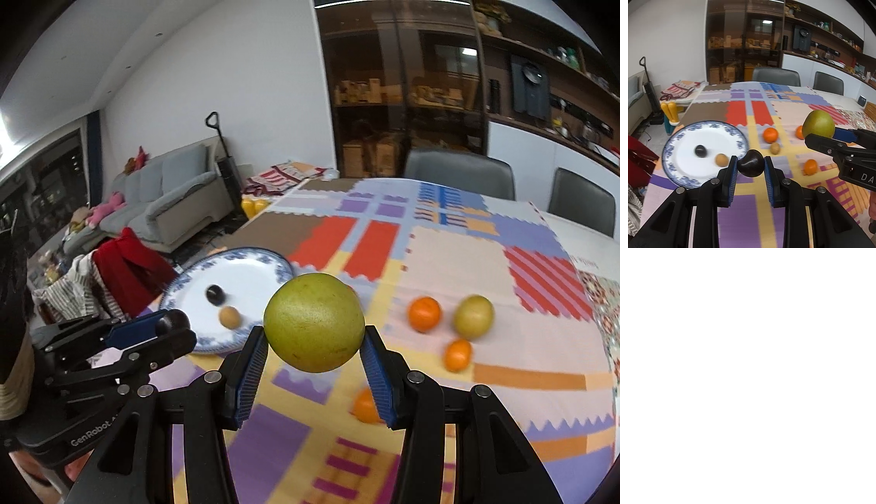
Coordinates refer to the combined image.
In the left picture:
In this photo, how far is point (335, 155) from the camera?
128.1cm

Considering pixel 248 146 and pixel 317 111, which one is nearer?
pixel 317 111

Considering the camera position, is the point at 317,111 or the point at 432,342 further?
the point at 317,111

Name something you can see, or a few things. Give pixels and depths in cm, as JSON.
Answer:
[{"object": "tabletop", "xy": [446, 248], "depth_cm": 36.6}, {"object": "yellow-green fruit", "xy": [474, 316], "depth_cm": 20.6}, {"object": "colourful patchwork cloth", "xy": [458, 267], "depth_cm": 32.4}]

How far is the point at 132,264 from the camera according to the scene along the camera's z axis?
1.519ft

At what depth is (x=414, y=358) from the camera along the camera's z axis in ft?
0.735

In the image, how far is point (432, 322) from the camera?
0.230 metres

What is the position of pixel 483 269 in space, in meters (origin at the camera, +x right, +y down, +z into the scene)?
(0.267, 0.004, 0.310)

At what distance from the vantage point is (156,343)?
117 millimetres

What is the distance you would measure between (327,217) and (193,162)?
2.018 m

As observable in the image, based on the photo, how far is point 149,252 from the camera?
0.483m

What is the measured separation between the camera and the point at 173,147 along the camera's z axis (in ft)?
7.125

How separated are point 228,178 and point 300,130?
0.729 metres

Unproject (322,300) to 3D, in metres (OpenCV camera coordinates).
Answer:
(0.004, 0.015, 0.104)

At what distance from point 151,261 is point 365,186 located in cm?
59.1

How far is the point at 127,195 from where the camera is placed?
261.7cm

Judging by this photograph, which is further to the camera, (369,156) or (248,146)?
(248,146)

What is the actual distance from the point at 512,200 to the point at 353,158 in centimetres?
97.6
